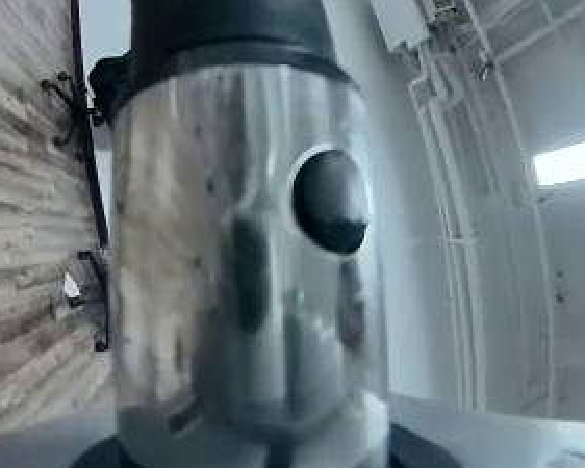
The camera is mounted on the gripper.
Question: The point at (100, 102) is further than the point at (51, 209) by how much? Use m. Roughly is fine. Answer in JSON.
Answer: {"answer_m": 0.3}

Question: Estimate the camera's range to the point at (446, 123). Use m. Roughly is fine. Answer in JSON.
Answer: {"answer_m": 2.6}

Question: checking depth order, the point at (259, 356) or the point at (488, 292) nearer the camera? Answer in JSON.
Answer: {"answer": "point at (259, 356)"}

